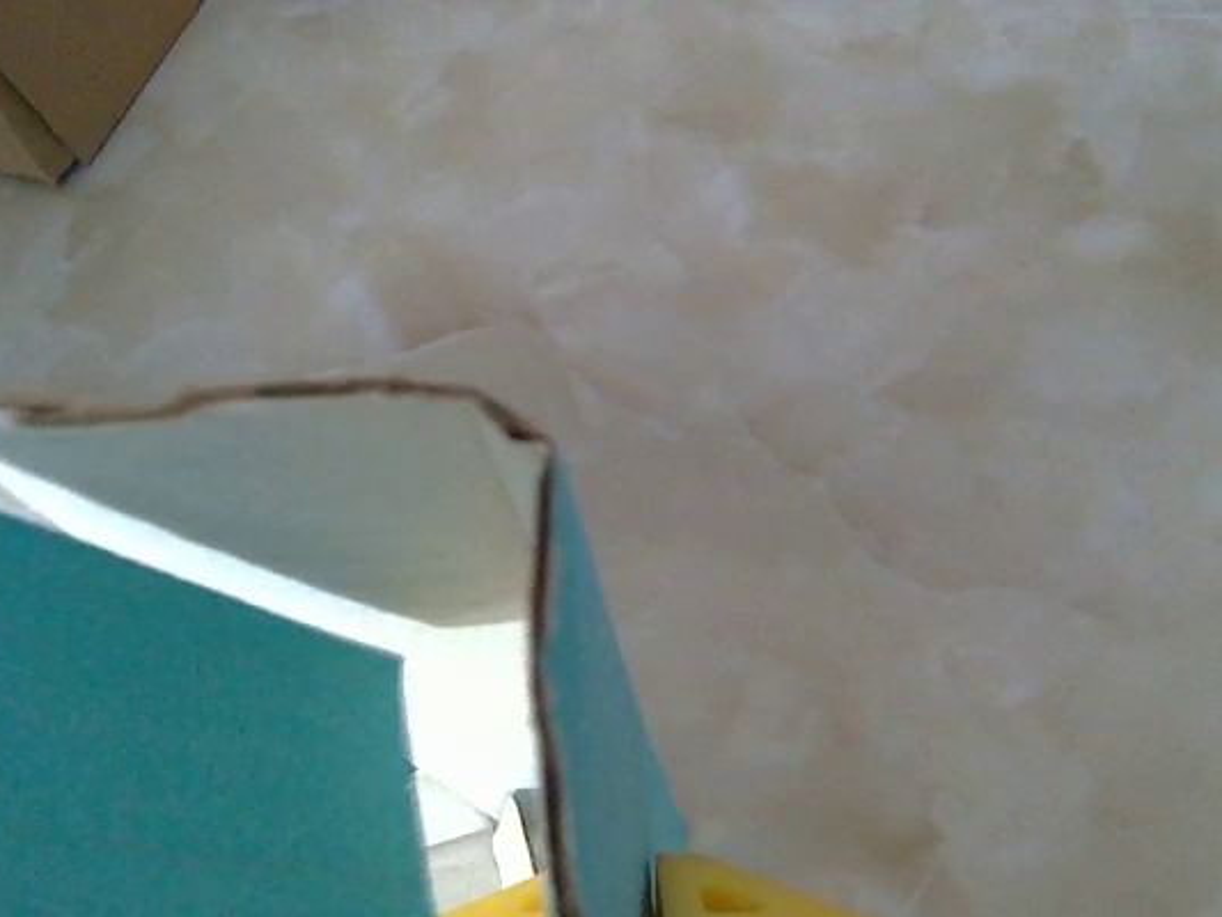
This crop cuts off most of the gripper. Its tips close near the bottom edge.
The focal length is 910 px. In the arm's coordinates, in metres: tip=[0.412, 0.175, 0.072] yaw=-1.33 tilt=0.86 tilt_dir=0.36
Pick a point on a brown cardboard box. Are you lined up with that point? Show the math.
Brown cardboard box: pixel (21, 90)
Where the gripper would land, going straight down: (696, 914)
Error right in the picture: about -0.148 m
Error up in the picture: about 0.177 m
Picture right, in the arm's axes = (cos(yaw), sin(yaw)) = (cos(-1.33), sin(-1.33)) = (0.238, -0.971)
Picture up, in the arm's axes = (-sin(yaw), cos(yaw)) = (0.971, 0.238)
Move = error right * picture right + error up * picture up = -0.148 * (0.238, -0.971) + 0.177 * (0.971, 0.238) = (0.137, 0.186) m
New position = tip + move = (0.412, 0.175) + (0.137, 0.186) = (0.549, 0.361) m
Length of the move = sqrt(0.137^2 + 0.186^2) = 0.231 m
Lined up (within 0.02 m)? 0.231 >= 0.02, so no
